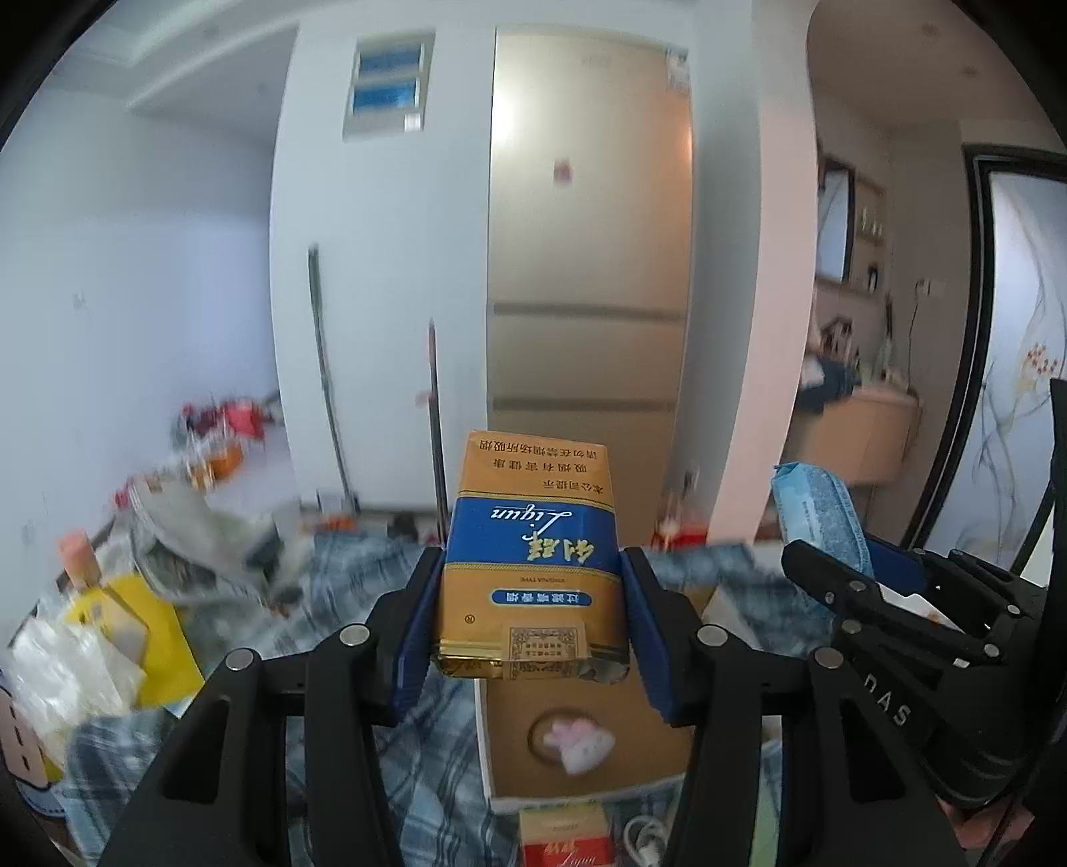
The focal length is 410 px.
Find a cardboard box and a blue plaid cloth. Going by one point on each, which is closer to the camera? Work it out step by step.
Cardboard box: pixel (531, 585), depth ≈ 10.2 cm
Blue plaid cloth: pixel (431, 793), depth ≈ 19.6 cm
Depths: 10.2 < 19.6
Closer: cardboard box
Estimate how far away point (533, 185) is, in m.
0.84
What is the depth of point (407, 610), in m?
0.08
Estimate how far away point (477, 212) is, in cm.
129.0
